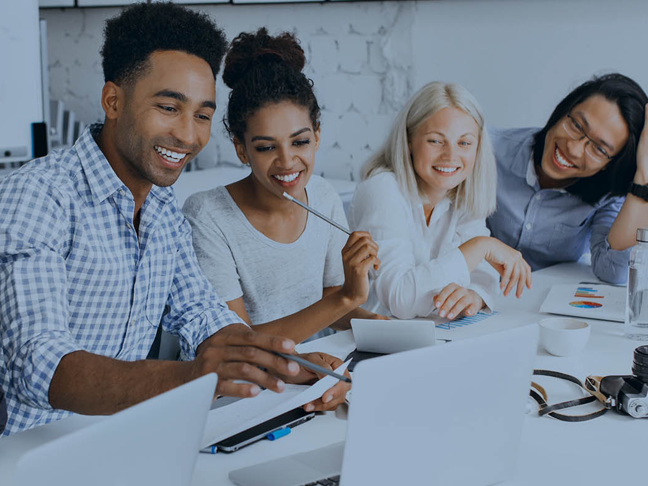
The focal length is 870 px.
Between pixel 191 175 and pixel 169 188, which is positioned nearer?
pixel 169 188

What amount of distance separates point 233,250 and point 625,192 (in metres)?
1.12

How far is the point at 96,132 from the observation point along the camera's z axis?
1.44 metres

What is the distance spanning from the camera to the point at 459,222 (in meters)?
2.09

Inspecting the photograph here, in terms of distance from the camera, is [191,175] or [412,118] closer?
[412,118]

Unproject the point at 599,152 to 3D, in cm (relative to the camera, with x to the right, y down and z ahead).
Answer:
(67, -22, 221)

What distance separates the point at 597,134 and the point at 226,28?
7.41 ft

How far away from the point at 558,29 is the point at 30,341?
2.47 m

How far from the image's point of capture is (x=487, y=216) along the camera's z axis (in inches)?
83.6

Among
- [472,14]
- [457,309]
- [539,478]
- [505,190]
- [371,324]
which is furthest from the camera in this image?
[472,14]

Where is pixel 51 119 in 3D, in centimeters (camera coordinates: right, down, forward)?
(-147, -67, 457)

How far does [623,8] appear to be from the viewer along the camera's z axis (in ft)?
9.76

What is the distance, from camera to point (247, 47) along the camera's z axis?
1796 mm

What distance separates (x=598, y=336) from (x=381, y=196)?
1.66 ft

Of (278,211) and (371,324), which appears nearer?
(371,324)

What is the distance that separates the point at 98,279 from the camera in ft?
4.33

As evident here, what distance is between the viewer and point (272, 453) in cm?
112

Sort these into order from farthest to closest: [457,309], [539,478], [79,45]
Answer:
[79,45] > [457,309] > [539,478]

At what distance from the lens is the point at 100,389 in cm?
110

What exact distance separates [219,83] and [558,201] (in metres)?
2.26

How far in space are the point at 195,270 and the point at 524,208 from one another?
115 cm

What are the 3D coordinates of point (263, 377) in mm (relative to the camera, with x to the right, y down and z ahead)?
(-75, 167, 1082)

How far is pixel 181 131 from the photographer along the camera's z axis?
55.0 inches
